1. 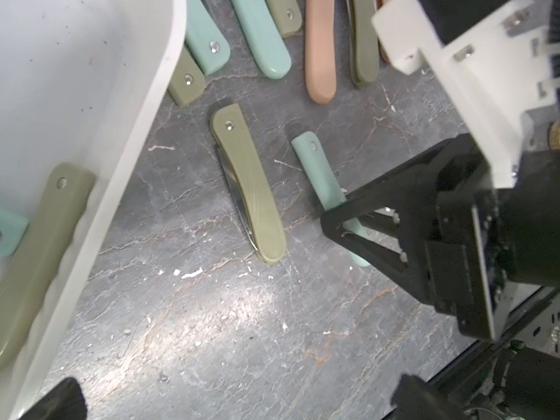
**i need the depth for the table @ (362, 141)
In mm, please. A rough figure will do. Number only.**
270

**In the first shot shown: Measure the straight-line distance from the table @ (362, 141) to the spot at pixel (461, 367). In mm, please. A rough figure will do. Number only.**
227

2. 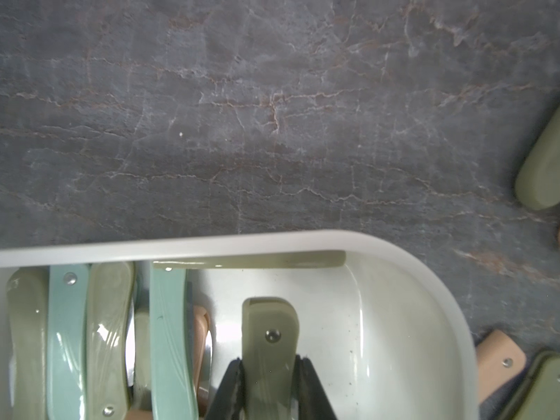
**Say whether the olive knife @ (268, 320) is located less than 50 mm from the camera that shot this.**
No

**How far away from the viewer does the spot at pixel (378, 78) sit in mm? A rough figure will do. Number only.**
139

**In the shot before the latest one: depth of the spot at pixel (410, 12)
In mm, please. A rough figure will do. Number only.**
144

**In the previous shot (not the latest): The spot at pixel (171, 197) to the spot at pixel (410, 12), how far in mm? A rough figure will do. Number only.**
145

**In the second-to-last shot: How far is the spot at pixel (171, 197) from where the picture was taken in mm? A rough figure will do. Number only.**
191

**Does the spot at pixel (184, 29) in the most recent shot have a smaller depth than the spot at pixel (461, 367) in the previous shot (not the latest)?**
Yes

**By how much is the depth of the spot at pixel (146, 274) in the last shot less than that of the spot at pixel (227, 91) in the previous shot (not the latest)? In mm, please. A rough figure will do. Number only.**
67

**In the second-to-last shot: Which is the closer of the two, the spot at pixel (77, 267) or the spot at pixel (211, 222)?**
spot at pixel (77, 267)

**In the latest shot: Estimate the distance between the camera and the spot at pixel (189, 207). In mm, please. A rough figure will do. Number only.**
144

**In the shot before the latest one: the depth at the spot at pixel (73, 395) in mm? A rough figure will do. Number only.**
83

